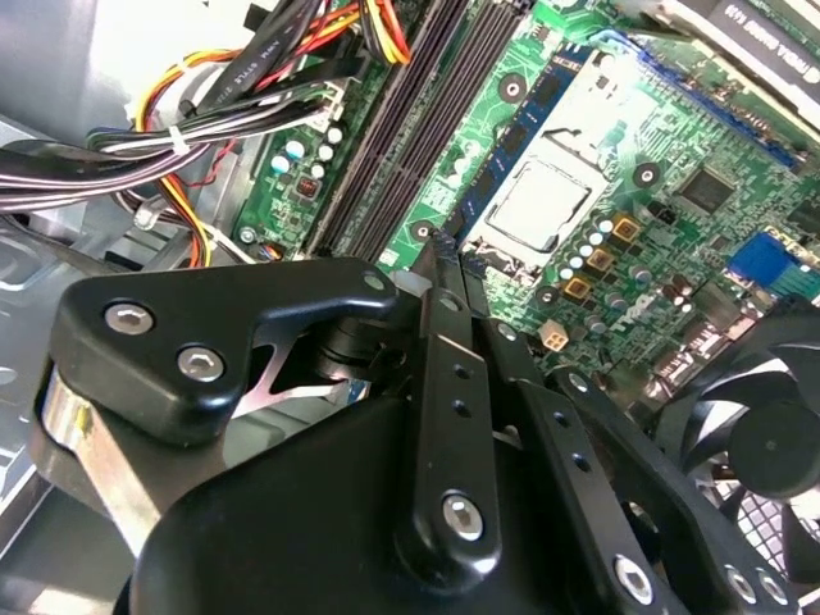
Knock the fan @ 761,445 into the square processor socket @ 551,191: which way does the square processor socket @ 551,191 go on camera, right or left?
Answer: left
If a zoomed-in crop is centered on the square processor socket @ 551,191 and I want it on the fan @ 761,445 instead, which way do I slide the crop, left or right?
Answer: right
